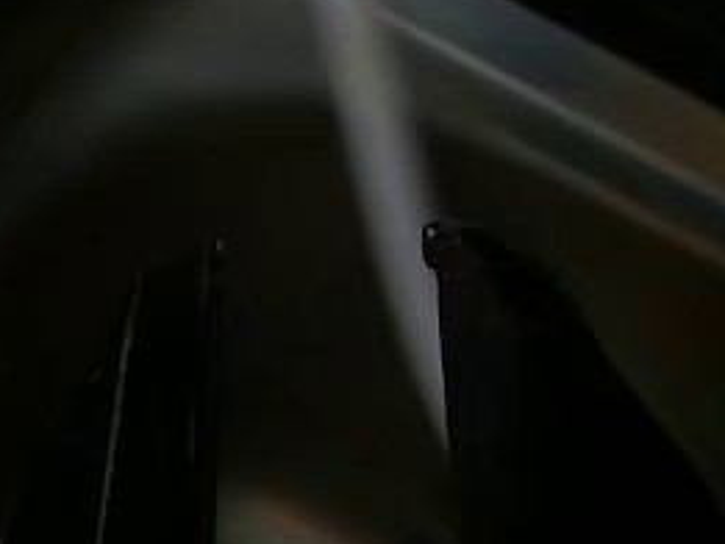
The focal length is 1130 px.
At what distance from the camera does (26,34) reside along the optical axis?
0.749 ft

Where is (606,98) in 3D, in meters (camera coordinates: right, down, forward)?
(0.054, -0.039, 0.253)

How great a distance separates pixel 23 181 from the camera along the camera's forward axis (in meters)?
0.221

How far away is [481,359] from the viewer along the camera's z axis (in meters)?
0.092

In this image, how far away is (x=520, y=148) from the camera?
0.246 meters

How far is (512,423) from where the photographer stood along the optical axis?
85mm

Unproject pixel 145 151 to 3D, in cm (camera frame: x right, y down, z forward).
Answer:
(-4.5, -2.5, 22.9)

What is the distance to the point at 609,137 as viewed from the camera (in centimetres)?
25.1

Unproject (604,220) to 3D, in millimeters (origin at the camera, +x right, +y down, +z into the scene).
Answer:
(51, -12, 248)

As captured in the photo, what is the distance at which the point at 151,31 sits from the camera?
230mm

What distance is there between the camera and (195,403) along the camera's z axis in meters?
0.081

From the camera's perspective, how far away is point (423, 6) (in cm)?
24.7
